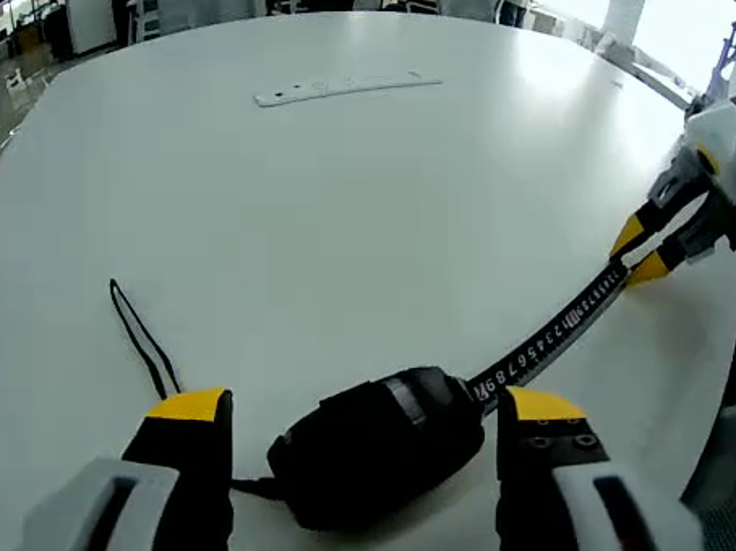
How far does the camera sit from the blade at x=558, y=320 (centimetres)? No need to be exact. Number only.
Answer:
22
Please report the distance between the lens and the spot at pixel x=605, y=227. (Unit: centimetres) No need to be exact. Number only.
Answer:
30
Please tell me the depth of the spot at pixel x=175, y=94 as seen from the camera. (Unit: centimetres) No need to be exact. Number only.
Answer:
38
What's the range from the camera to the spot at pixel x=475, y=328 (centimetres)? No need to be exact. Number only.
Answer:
22
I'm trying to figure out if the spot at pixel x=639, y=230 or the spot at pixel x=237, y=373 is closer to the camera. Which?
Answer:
spot at pixel x=237, y=373
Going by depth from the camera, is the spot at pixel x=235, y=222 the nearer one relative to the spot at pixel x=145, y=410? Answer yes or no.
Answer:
No
